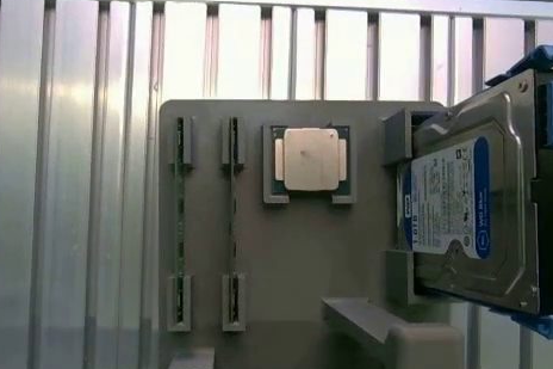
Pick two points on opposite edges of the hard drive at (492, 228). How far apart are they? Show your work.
True size ≈ 10.2 cm
Edge pixels: (489, 88), (494, 306)
Size in the image = √((494 − 489)² + (306 − 88)²) = 218 px
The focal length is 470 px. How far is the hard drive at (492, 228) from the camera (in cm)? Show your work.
Distance from the camera = focal length × true size / size in the image = 470 × 10.2 / 218 = 22.0 cm
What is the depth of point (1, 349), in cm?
33.3
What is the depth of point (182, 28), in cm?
34.4
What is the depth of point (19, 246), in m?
0.335
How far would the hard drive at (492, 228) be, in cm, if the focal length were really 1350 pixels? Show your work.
Distance from the camera = focal length × true size / size in the image = 1350 × 10.2 / 218 = 63.2 cm
